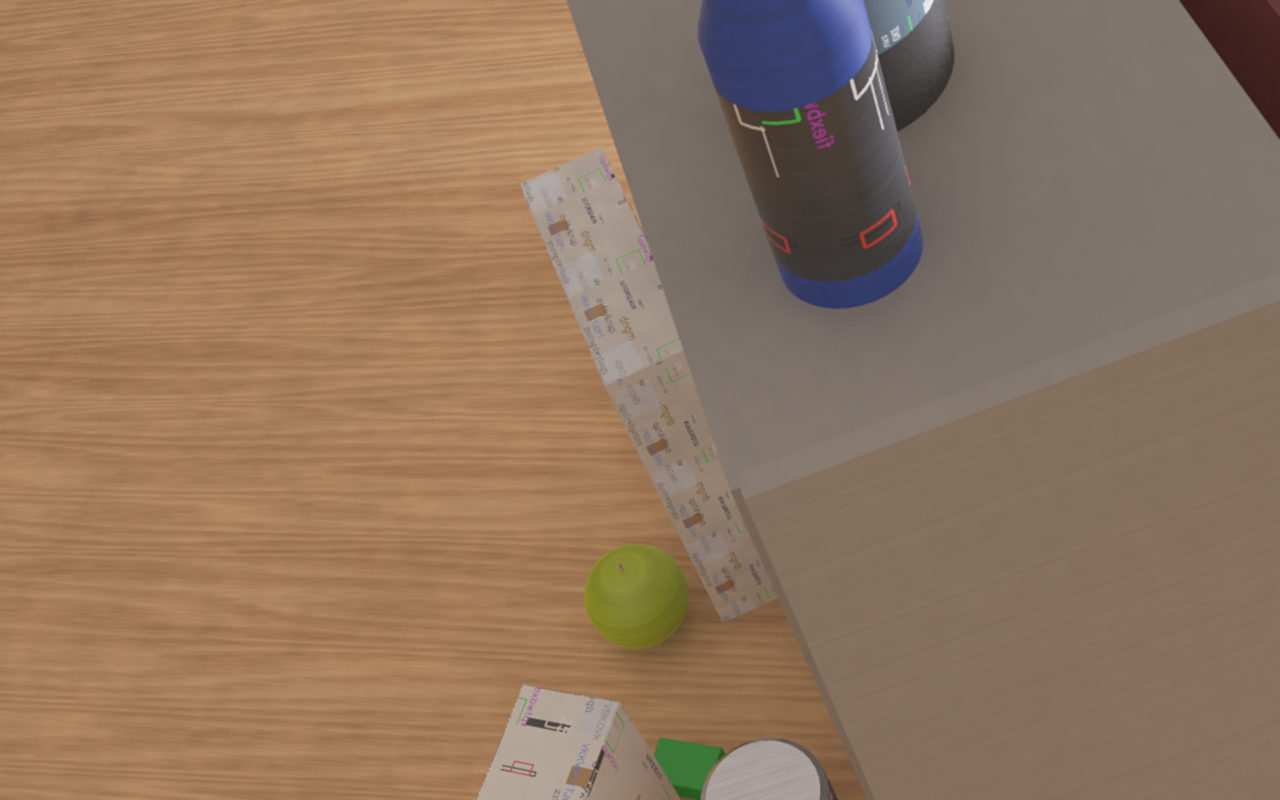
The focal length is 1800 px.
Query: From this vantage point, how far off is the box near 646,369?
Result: 1.019 metres.
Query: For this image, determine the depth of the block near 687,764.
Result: 1.140 metres.
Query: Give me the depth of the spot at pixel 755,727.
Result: 1.162 metres.
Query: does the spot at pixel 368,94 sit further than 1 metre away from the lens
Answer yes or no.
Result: Yes.
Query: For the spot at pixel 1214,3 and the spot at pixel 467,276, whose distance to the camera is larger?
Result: The spot at pixel 467,276.
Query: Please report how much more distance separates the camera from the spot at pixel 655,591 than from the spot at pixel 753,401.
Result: 0.550 metres.
